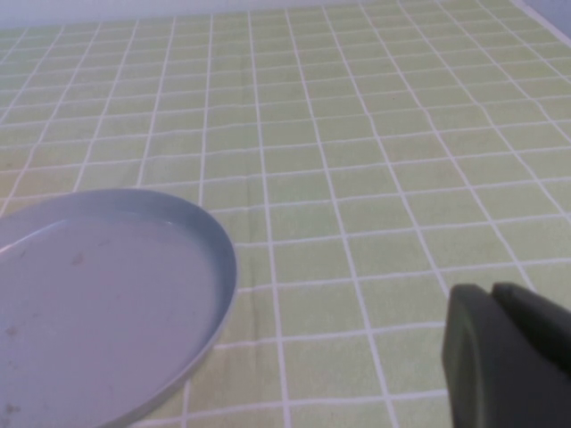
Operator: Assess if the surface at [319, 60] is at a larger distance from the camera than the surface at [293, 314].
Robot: Yes
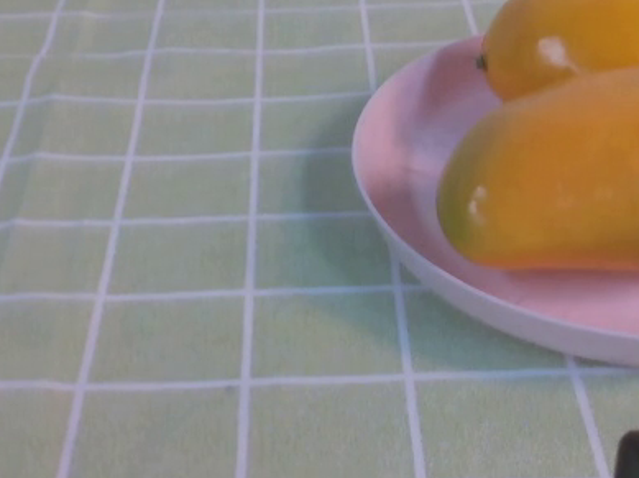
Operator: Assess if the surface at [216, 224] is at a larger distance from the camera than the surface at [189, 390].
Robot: Yes
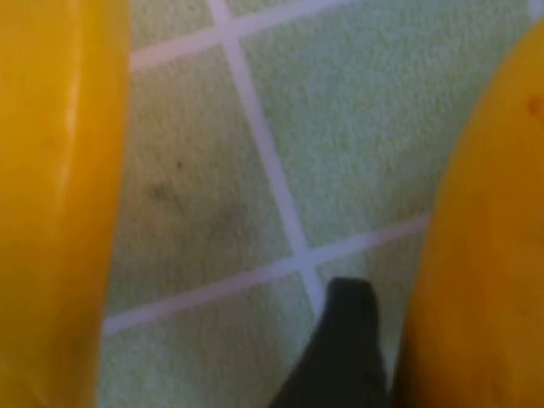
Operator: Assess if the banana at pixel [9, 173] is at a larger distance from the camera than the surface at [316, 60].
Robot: No
